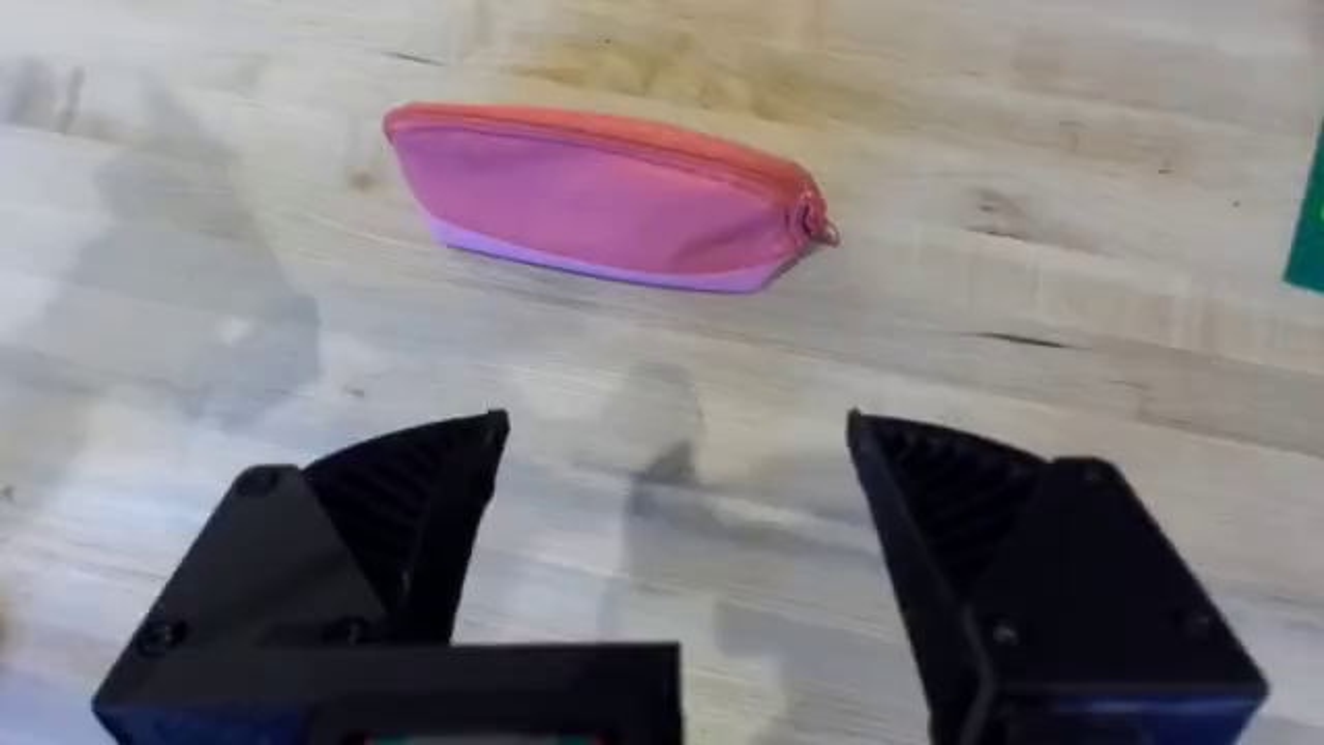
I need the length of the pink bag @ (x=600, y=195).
24.2 centimetres
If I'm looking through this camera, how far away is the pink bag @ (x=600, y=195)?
38.1 centimetres
